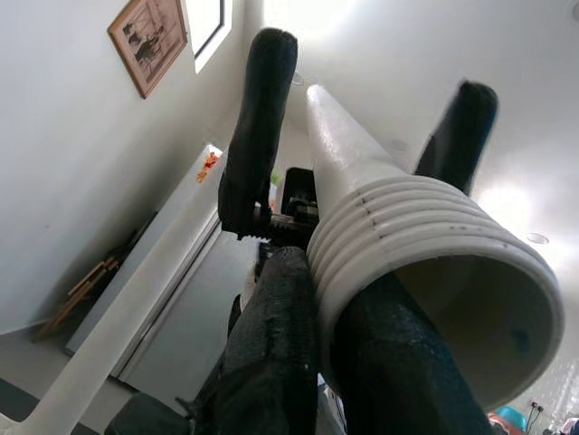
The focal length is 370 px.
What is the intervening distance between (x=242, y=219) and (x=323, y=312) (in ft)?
0.268

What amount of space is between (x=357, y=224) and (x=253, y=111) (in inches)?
2.73

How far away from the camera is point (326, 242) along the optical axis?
0.077 metres

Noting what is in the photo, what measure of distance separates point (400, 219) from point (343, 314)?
0.066ft

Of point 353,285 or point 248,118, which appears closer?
point 353,285

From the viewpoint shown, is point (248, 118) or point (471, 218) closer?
point (471, 218)

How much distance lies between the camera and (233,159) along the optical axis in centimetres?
13.3

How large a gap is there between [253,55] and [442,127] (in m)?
0.075

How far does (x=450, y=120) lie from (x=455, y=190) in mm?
66

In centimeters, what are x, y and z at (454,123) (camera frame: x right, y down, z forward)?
(5.9, -3.4, 13.4)

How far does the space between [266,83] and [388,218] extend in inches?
2.92

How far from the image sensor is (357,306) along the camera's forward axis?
62 mm

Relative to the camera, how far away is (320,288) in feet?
0.229

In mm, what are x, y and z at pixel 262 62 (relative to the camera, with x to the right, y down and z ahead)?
(-10, -51, 121)

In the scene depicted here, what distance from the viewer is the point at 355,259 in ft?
0.217

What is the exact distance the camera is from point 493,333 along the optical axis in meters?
0.081

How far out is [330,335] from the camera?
0.067 m

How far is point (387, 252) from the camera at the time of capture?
0.063 metres

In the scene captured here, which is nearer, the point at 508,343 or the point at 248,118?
the point at 508,343

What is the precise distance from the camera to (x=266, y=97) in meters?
0.124

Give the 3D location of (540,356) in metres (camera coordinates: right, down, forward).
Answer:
(0.048, 0.027, 0.072)
